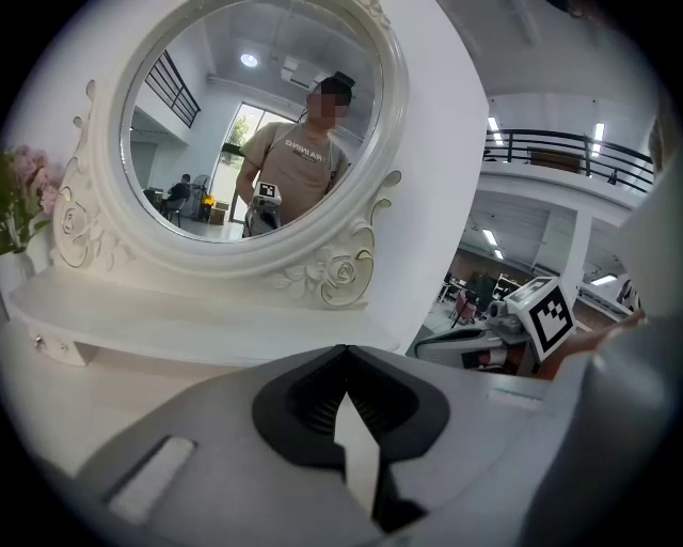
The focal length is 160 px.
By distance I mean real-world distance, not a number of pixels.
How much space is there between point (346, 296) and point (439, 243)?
444mm

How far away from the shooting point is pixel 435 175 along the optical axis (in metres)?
0.406

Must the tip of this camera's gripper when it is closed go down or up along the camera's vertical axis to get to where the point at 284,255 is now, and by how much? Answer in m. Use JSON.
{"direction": "up", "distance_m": 0.076}

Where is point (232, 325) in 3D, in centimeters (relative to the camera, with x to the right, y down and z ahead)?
(-17.0, 8.4, 20.9)

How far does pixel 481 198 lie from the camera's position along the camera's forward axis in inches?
88.42

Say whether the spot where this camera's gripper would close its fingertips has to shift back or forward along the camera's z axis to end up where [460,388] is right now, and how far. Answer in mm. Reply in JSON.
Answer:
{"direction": "back", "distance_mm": 66}

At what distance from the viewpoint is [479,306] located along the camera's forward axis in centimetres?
370.2

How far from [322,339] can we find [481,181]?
10.684ft

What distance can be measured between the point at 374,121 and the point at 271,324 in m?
0.417

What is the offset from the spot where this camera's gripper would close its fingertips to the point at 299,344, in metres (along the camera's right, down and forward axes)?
(-0.075, 0.060, 0.116)

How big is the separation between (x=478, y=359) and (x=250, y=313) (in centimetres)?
33.4

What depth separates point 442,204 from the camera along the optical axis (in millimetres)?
478

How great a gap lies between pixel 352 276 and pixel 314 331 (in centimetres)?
12.9

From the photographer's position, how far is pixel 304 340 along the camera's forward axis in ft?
0.786

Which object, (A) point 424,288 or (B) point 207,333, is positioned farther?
(A) point 424,288

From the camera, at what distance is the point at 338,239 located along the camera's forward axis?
0.293 m

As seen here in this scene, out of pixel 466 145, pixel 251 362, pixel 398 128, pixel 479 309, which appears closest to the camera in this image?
pixel 251 362

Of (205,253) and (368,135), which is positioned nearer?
(205,253)

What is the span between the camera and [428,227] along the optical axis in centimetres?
47.6

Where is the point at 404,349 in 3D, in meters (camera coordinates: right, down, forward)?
(0.328, 0.428, 0.780)

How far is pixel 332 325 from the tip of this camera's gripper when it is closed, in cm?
20.4

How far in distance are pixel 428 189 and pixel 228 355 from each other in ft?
1.881

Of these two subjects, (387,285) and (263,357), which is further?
(387,285)

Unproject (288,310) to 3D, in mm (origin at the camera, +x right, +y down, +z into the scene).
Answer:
(-106, 78, 295)

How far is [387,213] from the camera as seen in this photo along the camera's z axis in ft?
1.199

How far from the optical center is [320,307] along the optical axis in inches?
13.02

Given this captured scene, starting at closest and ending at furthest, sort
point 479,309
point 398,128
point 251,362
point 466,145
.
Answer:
point 251,362 < point 398,128 < point 466,145 < point 479,309
